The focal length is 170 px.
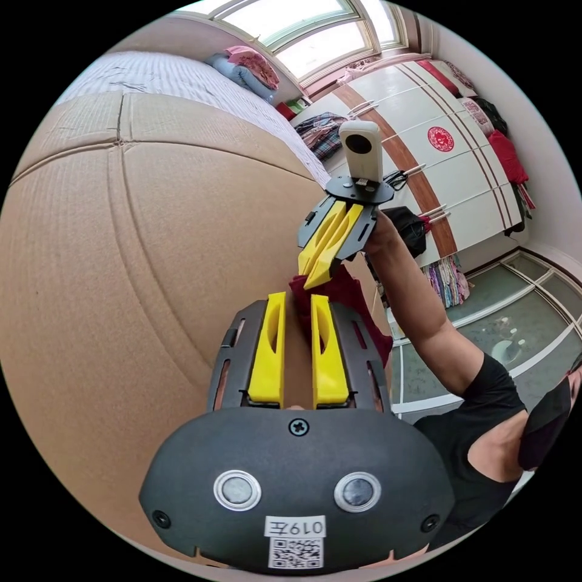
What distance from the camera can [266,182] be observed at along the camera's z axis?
39.6 cm

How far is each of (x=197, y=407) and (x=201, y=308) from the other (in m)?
0.116

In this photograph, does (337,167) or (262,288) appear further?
(337,167)

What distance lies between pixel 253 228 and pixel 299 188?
0.397 meters

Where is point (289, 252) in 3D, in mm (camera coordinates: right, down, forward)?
(-12, -92, 353)

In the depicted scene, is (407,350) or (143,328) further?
(407,350)

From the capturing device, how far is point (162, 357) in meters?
0.141

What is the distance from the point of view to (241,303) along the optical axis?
231 millimetres

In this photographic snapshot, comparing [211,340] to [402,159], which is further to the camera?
[402,159]

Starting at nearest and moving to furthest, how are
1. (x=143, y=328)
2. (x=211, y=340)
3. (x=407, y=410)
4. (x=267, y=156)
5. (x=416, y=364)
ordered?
(x=143, y=328) → (x=211, y=340) → (x=267, y=156) → (x=407, y=410) → (x=416, y=364)

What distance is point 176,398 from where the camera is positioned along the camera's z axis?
13.4 cm

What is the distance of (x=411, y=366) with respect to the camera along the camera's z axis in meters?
2.003

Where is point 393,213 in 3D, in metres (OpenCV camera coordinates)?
(1.440, -1.210, 2.088)

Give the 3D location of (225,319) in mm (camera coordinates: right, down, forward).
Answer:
(-90, 30, 207)

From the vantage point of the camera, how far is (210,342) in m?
0.184

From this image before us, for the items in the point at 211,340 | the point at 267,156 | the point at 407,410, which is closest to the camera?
the point at 211,340

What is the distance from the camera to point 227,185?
28.4 cm

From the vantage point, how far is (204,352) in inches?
6.87

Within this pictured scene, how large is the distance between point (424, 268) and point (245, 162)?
10.089 feet

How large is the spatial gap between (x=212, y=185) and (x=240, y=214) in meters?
0.081

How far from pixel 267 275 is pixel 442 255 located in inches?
124.31

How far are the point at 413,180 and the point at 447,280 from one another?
1.764m

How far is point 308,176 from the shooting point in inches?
29.12
